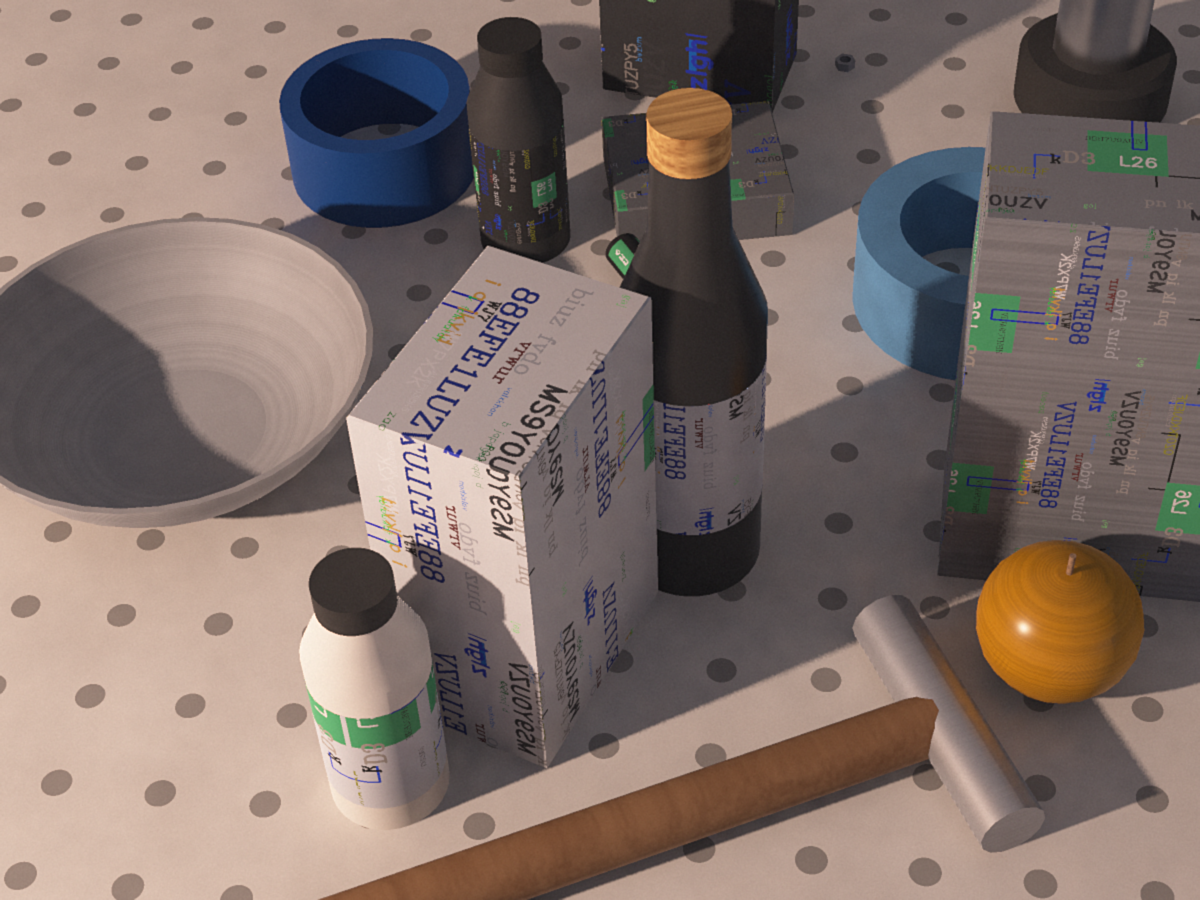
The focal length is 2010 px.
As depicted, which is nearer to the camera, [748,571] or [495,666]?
[495,666]

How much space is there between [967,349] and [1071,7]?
33.5cm

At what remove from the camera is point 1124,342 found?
74.5 cm

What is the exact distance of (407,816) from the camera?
777 millimetres

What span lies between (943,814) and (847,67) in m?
0.478

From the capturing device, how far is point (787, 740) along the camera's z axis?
0.776m

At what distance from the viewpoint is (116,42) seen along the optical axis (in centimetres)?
115.0

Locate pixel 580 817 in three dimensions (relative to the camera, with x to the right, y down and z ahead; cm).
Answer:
(-0.7, 13.7, 75.2)

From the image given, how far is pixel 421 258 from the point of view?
1011mm

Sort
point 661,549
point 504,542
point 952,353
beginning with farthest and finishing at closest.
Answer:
point 952,353, point 661,549, point 504,542

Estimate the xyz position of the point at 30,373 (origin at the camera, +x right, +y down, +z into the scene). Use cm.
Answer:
(-26.4, -3.5, 93.2)

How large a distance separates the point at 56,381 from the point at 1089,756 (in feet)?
1.620

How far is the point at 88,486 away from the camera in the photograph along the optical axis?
35.59 inches

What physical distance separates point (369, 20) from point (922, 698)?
56.7 cm

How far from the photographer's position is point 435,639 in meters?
0.770

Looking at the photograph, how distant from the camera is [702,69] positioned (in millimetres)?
1071
